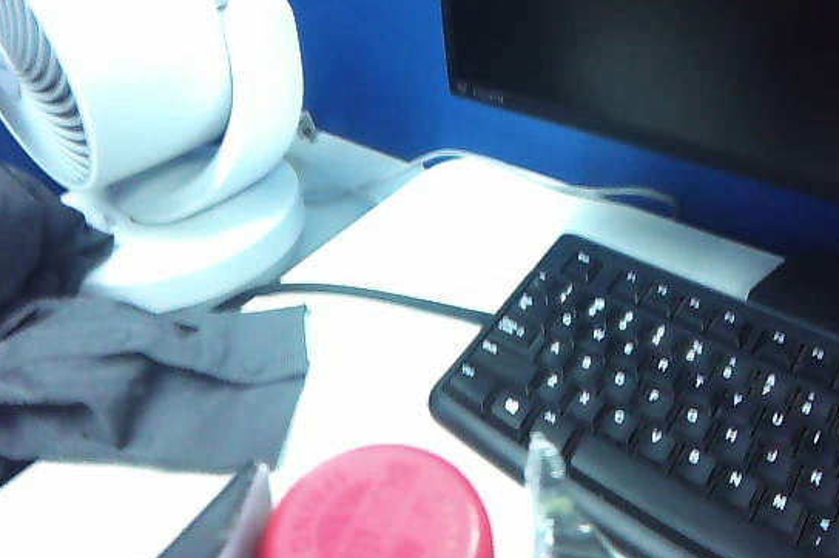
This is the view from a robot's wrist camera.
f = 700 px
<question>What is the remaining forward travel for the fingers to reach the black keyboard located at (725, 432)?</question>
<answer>The black keyboard located at (725, 432) lies ahead of the gripper tips, along the gripper axis, by 16.7 centimetres.</answer>
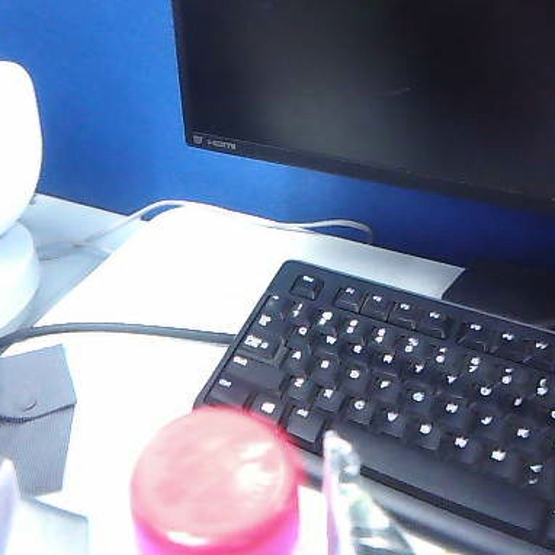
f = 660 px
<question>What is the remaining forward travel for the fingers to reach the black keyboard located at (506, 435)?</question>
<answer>The black keyboard located at (506, 435) lies ahead of the gripper tips, along the gripper axis, by 18.6 centimetres.</answer>
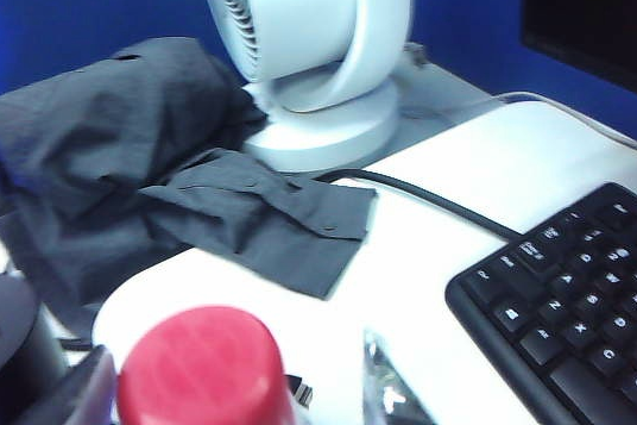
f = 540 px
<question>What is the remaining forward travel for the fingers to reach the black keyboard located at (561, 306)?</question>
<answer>The black keyboard located at (561, 306) lies ahead of the gripper tips, along the gripper axis, by 16.7 centimetres.</answer>
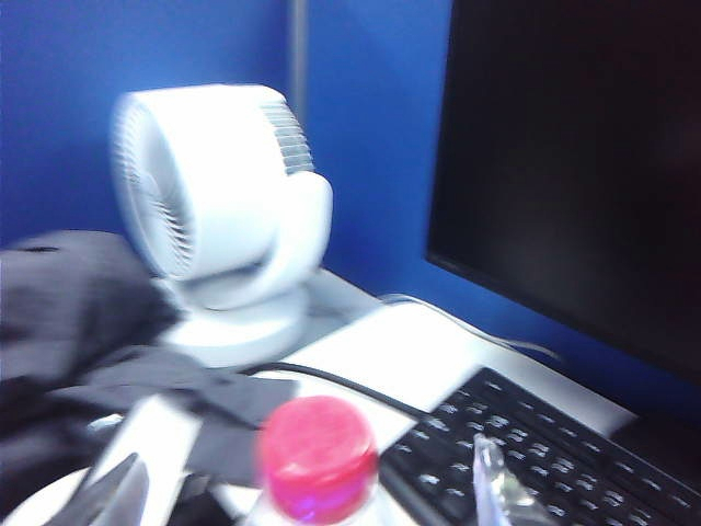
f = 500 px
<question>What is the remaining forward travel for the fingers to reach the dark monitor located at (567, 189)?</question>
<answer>The dark monitor located at (567, 189) lies ahead of the gripper tips, along the gripper axis, by 24.9 centimetres.</answer>
